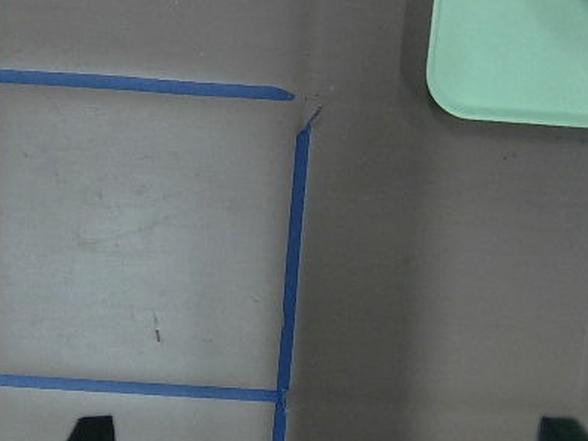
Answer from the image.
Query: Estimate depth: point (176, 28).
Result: approximately 499mm
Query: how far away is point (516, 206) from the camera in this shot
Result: approximately 536mm
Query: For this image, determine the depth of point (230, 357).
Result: approximately 542mm
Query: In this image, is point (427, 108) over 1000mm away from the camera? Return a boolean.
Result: false
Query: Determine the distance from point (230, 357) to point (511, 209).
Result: approximately 247mm
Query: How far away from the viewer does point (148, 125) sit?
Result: approximately 509mm
